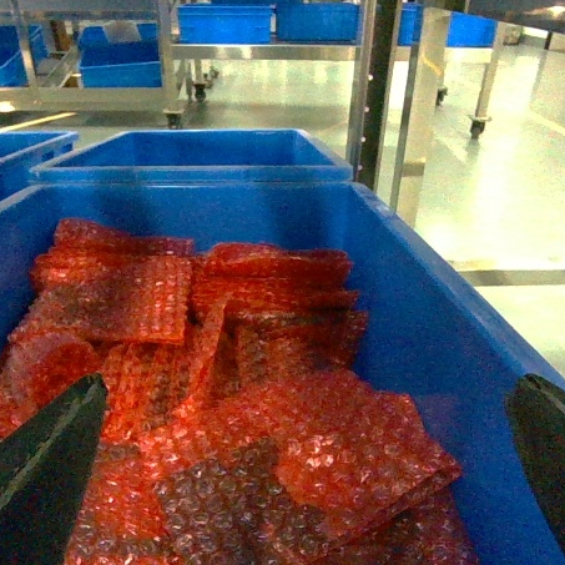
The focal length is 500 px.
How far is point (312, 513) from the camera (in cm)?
22.5
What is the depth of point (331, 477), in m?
0.24
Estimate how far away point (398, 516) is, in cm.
23.2
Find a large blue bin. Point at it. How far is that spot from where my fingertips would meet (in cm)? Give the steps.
Where the fingertips would meet: pixel (301, 390), depth ≈ 10.1 cm
Large blue bin: pixel (147, 156), depth ≈ 94.7 cm
Ahead = object depth - fingertip depth = 94.7 - 10.1 = 84.6 cm
Right of the fingertips ≈ -21.5 cm
Down from the fingertips ≈ -25.1 cm
Distance = sqrt(ahead^2 + right^2 + down^2) = sqrt(84.6^2 + (-21.5)^2 + (-25.1)^2) = 90.8 cm
